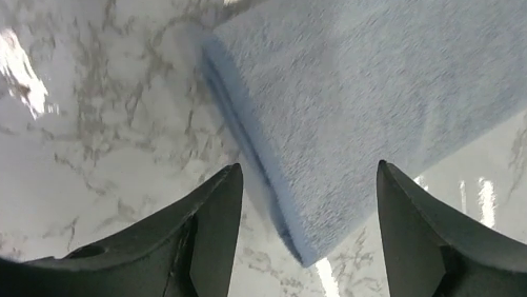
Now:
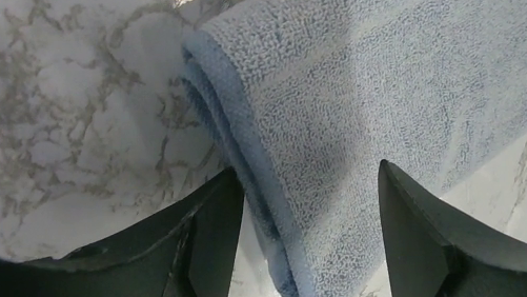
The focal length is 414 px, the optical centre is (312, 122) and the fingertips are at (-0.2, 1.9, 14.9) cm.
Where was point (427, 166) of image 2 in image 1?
[403, 142]
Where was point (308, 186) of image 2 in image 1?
[294, 150]
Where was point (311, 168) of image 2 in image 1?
[296, 135]
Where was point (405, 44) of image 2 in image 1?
[376, 42]
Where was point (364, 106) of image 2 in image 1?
[342, 90]
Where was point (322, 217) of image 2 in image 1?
[307, 174]
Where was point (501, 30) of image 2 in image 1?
[469, 27]
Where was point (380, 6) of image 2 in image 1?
[347, 13]
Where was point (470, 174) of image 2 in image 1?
[451, 153]
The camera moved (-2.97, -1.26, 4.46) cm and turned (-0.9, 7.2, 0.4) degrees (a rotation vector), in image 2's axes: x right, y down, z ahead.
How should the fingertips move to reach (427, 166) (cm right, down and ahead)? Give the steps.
Match in image 1: (403, 142)
Lens distortion: small
With the camera's turn undone = (403, 142) rotated by (0.9, -7.2, -0.4) degrees = (350, 135)
Disparity in x = 350 - 427 = -77 px
Pixels from centre = 350 - 312 = 38 px
Depth = (focal length * move right - pixels from centre * move ahead) / disparity = (414 * (-2.97) - 38 * 4.46) / (-77) = (-1229.58 - 169.48) / (-77) = -1399.06 / (-77) = 18.2 cm
Right of the camera = (x - centre x) * depth / focal length = (427 - 312) * 18.2 / 414 = 5.1 cm
Down from the camera = (y - centre y) * depth / focal length = (166 - 122) * 18.2 / 414 = 1.9 cm
From the fingertips = (right, down, depth) - fingertips = (5.1, 1.9, 18.2) - (-0.2, 1.9, 14.9) = (5.3, 0.0, 3.3) cm
Is that point where the fingertips would close? no
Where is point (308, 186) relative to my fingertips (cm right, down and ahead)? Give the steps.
Match in image 1: (294, 150)
Lens distortion: small
With the camera's turn undone = (294, 150) rotated by (0.9, -7.2, -0.4) degrees = (242, 144)
Disparity in x = 242 - 308 = -66 px
Pixels from centre = 242 - 312 = -70 px
Depth = (focal length * move right - pixels from centre * move ahead) / disparity = (414 * (-2.97) - (-70) * 4.46) / (-66) = (-1229.58 - (-312.2)) / (-66) = -917.38 / (-66) = 13.9 cm
Right of the camera = (x - centre x) * depth / focal length = (308 - 312) * 13.9 / 414 = -0.1 cm
Down from the camera = (y - centre y) * depth / focal length = (186 - 122) * 13.9 / 414 = 2.1 cm
From the fingertips = (right, down, depth) - fingertips = (-0.1, 2.1, 13.9) - (-0.2, 1.9, 14.9) = (0.1, 0.2, -1.0) cm
Is that point where the fingertips would close? yes
